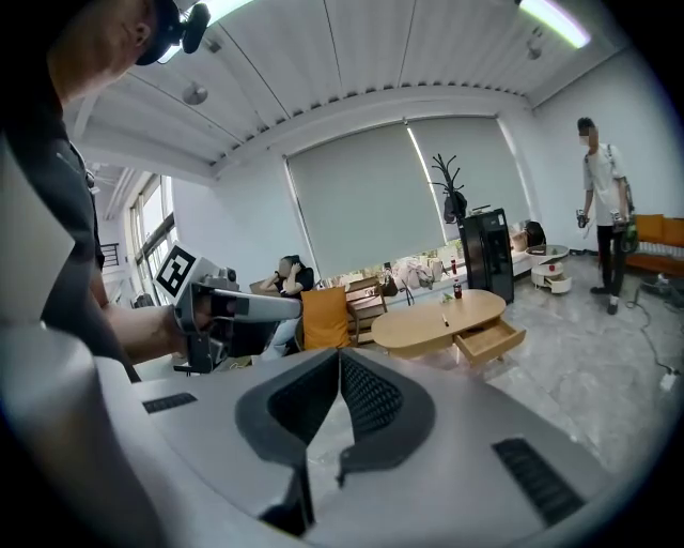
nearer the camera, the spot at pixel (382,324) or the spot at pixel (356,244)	spot at pixel (382,324)
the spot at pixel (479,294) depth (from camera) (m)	1.06
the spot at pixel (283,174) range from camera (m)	1.84
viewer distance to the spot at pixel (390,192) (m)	1.88
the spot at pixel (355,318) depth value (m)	1.21
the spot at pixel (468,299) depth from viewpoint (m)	1.08
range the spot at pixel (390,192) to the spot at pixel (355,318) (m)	1.60
